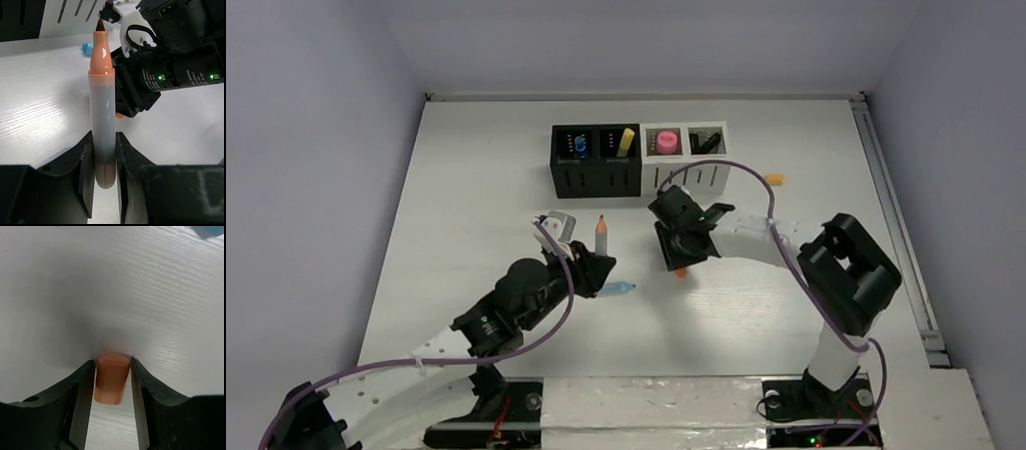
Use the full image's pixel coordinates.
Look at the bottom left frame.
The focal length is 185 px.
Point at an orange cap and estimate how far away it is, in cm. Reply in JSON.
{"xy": [111, 387], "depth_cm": 14.1}
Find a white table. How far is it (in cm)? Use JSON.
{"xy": [178, 296], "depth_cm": 12.9}
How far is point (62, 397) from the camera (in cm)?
7.6
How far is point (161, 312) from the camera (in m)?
0.133
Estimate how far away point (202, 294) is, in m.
0.128
